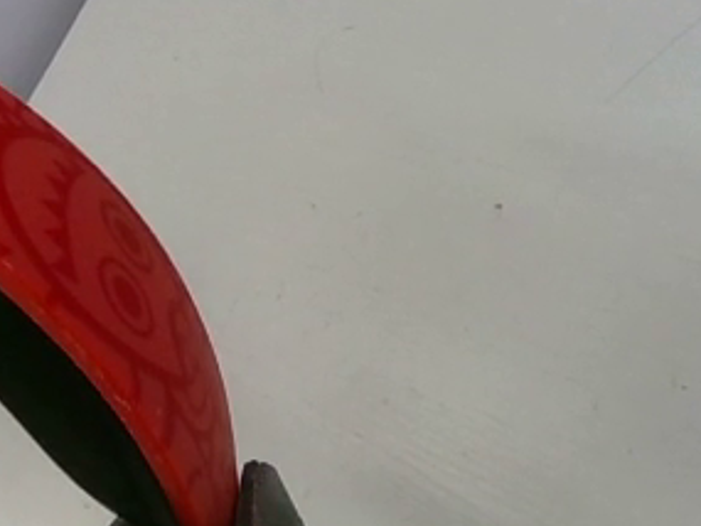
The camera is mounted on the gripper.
Is it more than 40 millimeters from the camera to the headband at pixel (1, 202)? Write 1 for yes and 0 for no.
1
Need to know the nearer one: the point at (67, 50) or the point at (512, 170).
The point at (512, 170), by the look of it.
distance from camera to the point at (301, 111)?
About 644 millimeters.
